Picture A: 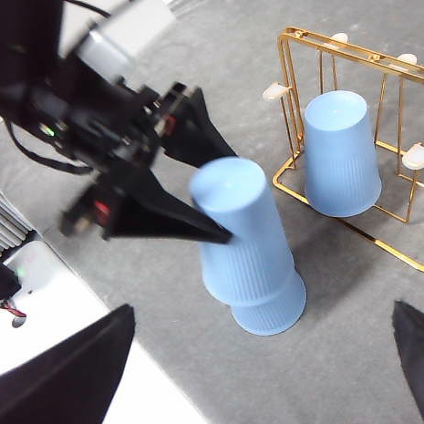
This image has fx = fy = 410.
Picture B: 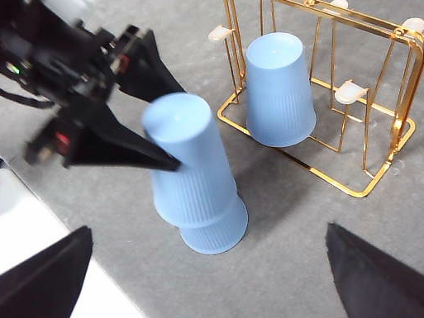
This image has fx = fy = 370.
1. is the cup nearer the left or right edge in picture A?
right
